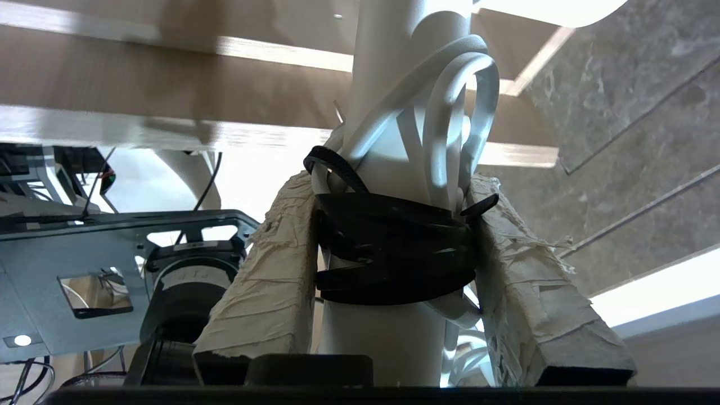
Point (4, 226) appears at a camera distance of 32 cm.
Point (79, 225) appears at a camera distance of 34 cm.
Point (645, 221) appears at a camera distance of 36 cm.
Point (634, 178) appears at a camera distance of 37 cm.
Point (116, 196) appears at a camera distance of 65 cm.
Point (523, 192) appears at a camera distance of 52 cm.
